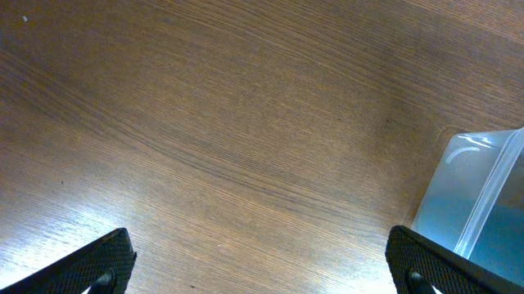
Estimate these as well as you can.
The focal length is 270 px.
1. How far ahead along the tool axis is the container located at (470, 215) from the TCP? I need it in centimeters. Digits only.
9.5
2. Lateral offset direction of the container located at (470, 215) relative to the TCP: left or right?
right
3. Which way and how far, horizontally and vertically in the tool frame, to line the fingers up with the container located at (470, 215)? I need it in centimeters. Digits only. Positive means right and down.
16.8, 7.0
